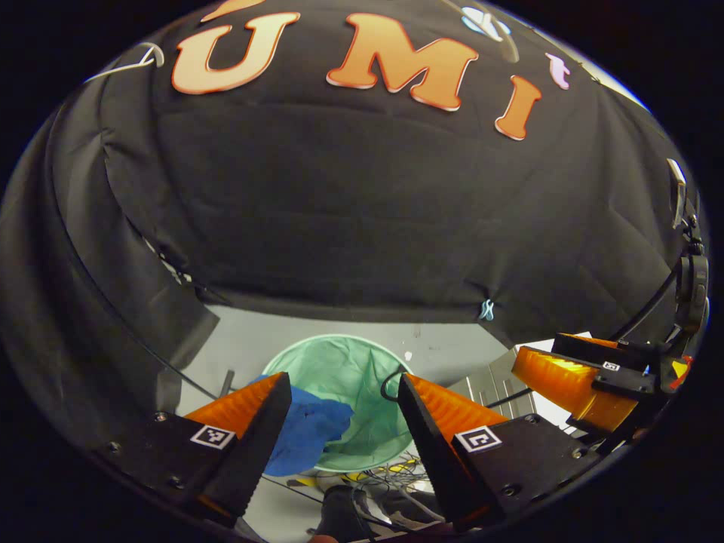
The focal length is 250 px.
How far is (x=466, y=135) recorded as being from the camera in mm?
520

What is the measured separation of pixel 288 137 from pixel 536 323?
1.357 metres

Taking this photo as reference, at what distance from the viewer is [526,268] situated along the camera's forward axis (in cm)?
80.1

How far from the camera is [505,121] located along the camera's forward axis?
0.435 m

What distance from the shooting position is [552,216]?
586mm

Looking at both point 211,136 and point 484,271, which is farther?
point 484,271

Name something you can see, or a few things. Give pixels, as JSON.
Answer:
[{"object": "blue garment", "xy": [309, 431]}, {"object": "black handle", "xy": [390, 385]}, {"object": "round green hamper", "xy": [358, 369]}]

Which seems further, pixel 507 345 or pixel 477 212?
pixel 507 345

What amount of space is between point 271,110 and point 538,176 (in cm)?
73.5

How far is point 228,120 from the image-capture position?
1.257ft

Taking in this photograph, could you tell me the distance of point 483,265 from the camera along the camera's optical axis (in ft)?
2.984

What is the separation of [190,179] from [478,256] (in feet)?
3.462

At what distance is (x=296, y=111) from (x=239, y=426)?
0.585 metres

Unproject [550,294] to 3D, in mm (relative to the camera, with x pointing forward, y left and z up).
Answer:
(812, -825, -108)

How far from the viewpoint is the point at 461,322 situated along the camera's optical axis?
129.2cm

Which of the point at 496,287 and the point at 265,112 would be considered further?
the point at 496,287

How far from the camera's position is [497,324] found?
1151 millimetres

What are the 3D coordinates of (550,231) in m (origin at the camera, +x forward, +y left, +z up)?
(0.628, -0.646, 0.159)
